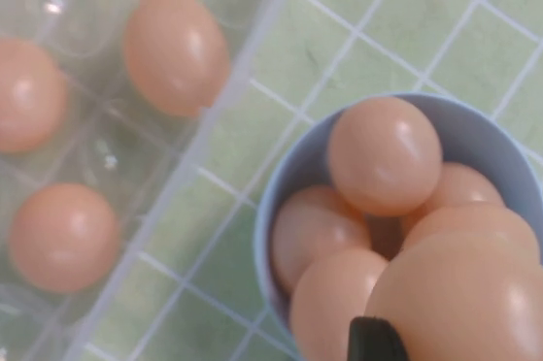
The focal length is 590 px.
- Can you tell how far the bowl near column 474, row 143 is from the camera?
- about 24.4 centimetres
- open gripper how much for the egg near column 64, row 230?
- about 4.3 centimetres
